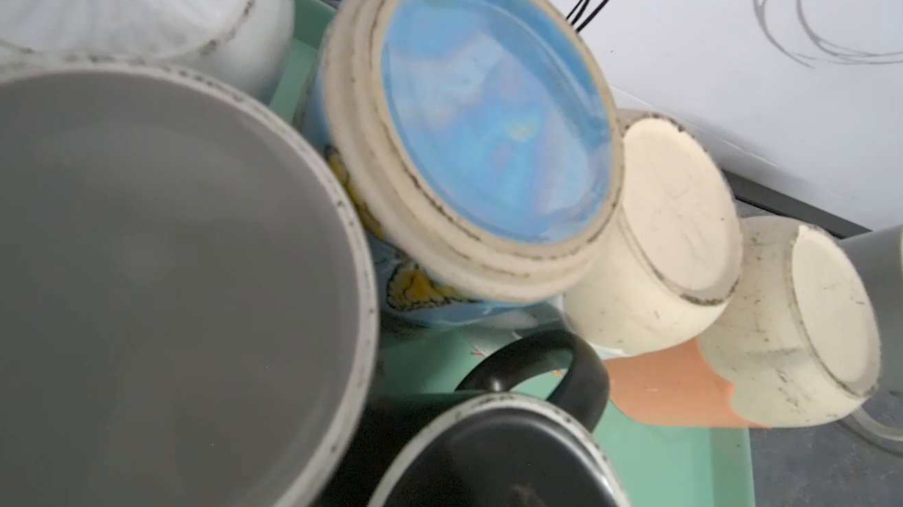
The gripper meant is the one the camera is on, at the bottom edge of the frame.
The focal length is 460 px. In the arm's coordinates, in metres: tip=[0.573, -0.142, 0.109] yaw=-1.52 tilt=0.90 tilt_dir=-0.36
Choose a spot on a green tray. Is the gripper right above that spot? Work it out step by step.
Green tray: pixel (683, 470)
Going straight down, the gripper lands at: (414, 505)
Offset right in the picture: about 0.216 m
Offset up in the picture: about -0.011 m (measured in the arm's xy plane; from this camera angle, the point appears above the landing spot)
Picture right, in the arm's axes = (cos(yaw), sin(yaw)) = (cos(-1.52), sin(-1.52)) = (0.051, -0.999)
Picture up, in the arm's axes = (-sin(yaw), cos(yaw)) = (0.999, 0.051)
Move = offset right * picture right + offset up * picture up = 0.216 * (0.051, -0.999) + (-0.011) * (0.999, 0.051) = (0.000, -0.216) m
Goal = tip + move = (0.573, -0.142) + (0.000, -0.216) = (0.573, -0.358) m
Length of the move = sqrt(0.000^2 + (-0.216)^2) = 0.216 m
Lined up (within 0.02 m)? 0.216 >= 0.02, so no
